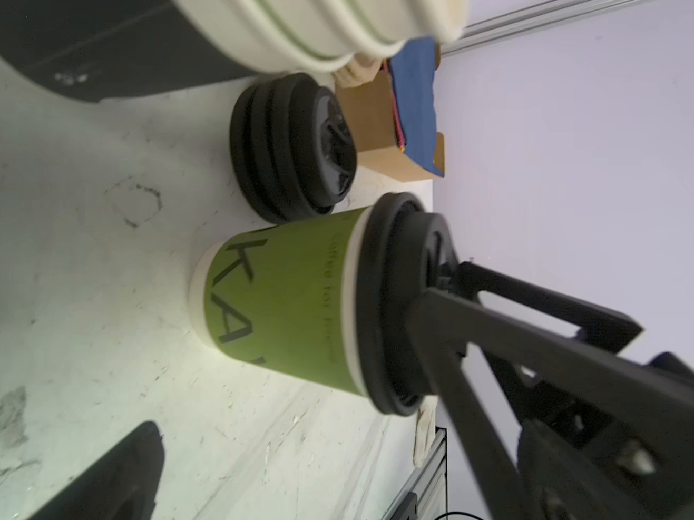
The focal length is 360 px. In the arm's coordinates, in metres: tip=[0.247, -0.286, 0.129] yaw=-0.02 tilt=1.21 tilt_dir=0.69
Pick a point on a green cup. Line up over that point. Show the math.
Green cup: pixel (282, 303)
Going straight down, the gripper lands at: (101, 399)
Gap right in the picture ≈ 0.025 m
Gap up in the picture ≈ 0.036 m
Picture right, in the arm's axes = (cos(yaw), sin(yaw)) = (cos(-0.02), sin(-0.02)) = (1.000, -0.020)
Picture up, in the arm's axes = (-sin(yaw), cos(yaw)) = (0.020, 1.000)
Move = gap right * picture right + gap up * picture up = 0.025 * (1.000, -0.020) + 0.036 * (0.020, 1.000) = (0.026, 0.035) m
Target = tip + move = (0.247, -0.286) + (0.026, 0.035) = (0.273, -0.251) m
Length of the move = sqrt(0.026^2 + 0.035^2) = 0.044 m
Lined up already (within 0.02 m)? 0.044 >= 0.02, so no
